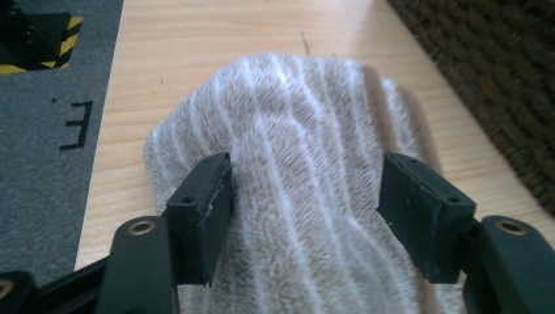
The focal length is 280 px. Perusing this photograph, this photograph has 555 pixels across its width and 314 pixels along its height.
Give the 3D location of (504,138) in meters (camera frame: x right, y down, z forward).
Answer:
(0.147, -0.012, 0.181)

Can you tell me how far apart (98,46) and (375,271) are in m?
1.32

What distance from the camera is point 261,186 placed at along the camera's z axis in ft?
0.34

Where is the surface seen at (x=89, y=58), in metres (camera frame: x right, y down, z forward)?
(-0.707, -0.371, 1.063)

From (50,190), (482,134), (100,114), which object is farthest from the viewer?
(100,114)

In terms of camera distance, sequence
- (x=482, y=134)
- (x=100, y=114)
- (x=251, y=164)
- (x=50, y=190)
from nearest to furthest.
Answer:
1. (x=251, y=164)
2. (x=482, y=134)
3. (x=50, y=190)
4. (x=100, y=114)

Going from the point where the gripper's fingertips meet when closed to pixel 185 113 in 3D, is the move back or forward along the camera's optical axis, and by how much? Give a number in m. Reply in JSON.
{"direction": "forward", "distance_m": 0.021}

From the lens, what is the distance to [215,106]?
0.13m

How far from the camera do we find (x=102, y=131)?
0.578ft

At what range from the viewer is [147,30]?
0.23 metres

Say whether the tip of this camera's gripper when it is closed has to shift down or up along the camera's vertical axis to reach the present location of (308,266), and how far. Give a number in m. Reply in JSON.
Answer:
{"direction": "down", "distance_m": 0.036}

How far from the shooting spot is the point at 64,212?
750 mm

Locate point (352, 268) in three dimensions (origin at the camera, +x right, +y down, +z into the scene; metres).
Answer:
(0.028, 0.041, 0.102)

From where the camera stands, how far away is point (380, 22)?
0.25 m

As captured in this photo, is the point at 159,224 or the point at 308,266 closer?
the point at 159,224

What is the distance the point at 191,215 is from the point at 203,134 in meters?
0.07

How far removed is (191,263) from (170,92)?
0.15 meters

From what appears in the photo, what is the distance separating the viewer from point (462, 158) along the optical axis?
18.0cm

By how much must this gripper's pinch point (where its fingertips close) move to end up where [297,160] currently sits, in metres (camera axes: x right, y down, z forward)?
(-0.001, -0.005, 0.021)

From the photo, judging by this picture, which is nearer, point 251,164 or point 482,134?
point 251,164

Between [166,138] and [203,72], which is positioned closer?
[166,138]

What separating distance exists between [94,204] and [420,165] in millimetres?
158

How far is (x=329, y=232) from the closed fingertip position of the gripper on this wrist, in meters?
0.02

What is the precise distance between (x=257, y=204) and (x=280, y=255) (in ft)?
0.07

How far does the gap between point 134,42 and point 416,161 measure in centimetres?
22.5

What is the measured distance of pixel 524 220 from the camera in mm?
160

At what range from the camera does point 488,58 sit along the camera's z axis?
189mm
